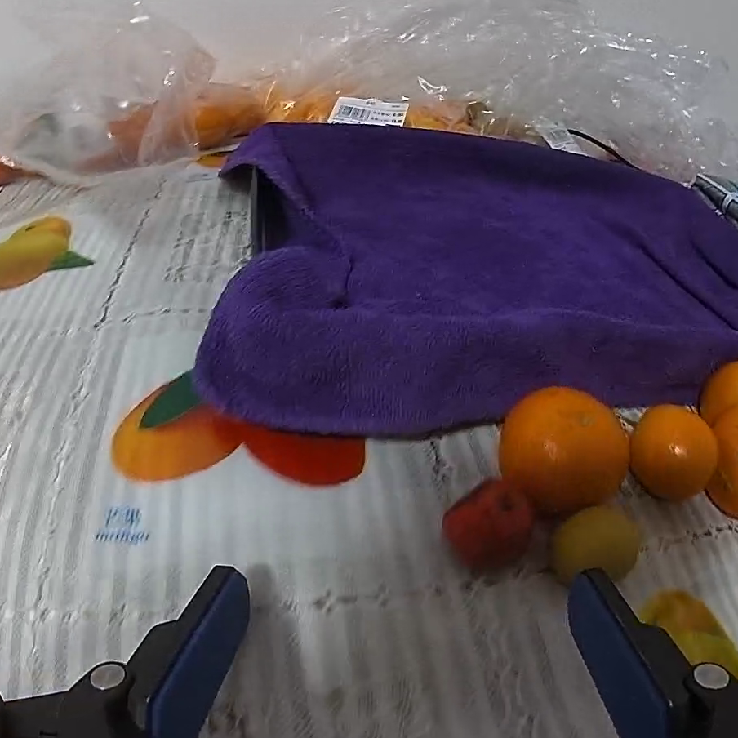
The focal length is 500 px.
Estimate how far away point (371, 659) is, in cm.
11.4
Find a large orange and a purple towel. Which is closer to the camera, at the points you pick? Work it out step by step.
Large orange: at (564, 451), depth ≈ 13.4 cm
Purple towel: at (437, 278), depth ≈ 21.1 cm
Depths: 13.4 < 21.1
Answer: large orange
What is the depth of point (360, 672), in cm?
11.2
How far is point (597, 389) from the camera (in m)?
0.17
